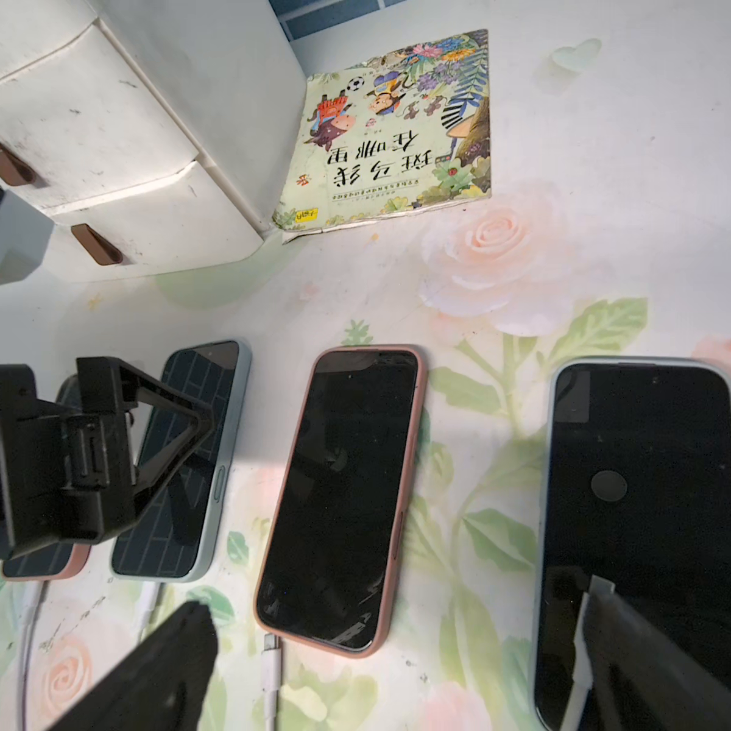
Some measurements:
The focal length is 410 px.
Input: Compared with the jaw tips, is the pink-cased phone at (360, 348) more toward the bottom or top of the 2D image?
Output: top
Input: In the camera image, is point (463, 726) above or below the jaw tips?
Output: below
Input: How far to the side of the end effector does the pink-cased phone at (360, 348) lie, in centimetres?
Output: left: 1.9 cm
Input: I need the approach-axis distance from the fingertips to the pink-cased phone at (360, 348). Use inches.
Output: 6.8 in
